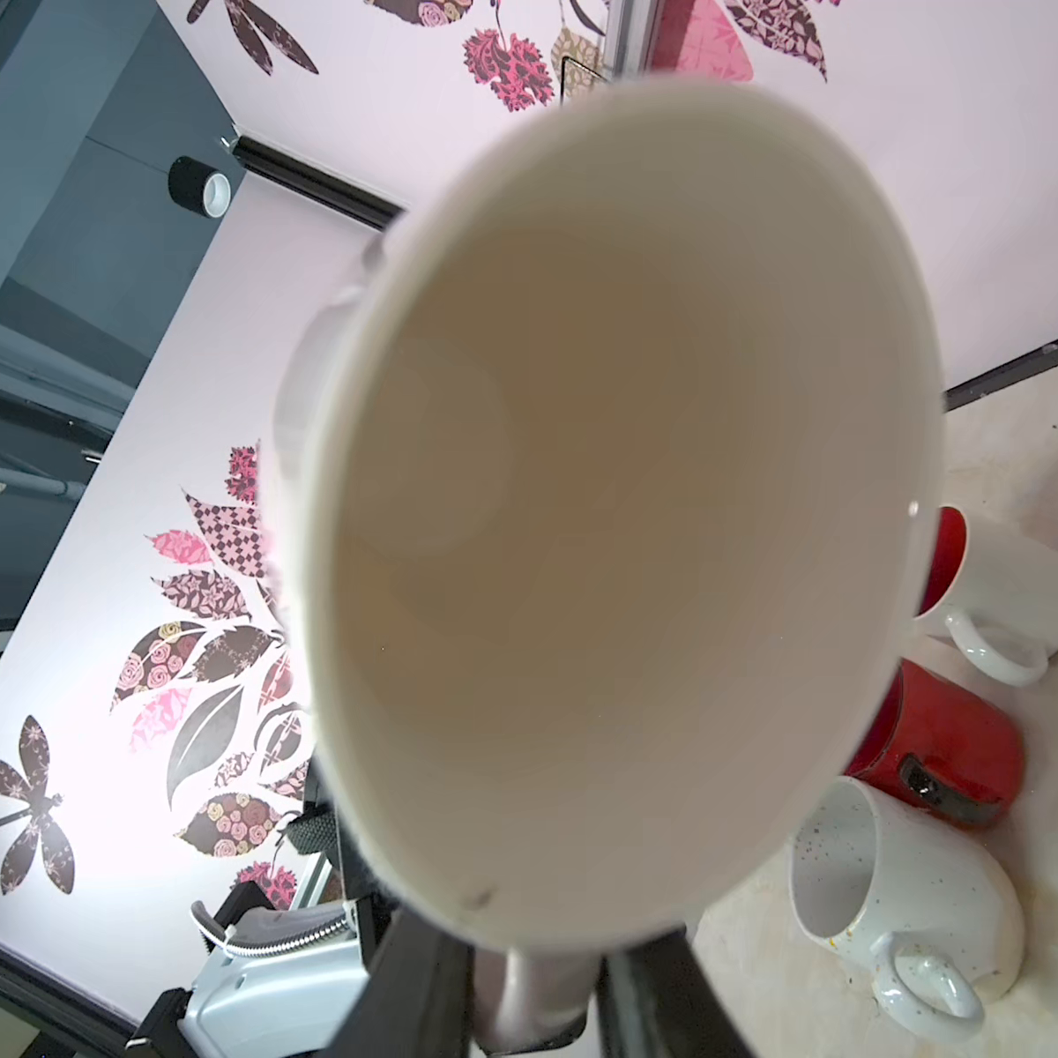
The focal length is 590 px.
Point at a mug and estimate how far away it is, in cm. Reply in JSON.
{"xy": [902, 894], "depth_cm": 31.8}
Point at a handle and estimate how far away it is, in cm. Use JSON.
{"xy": [984, 655], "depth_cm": 36.3}
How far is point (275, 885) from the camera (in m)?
0.758
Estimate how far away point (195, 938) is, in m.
0.747
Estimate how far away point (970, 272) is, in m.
0.502
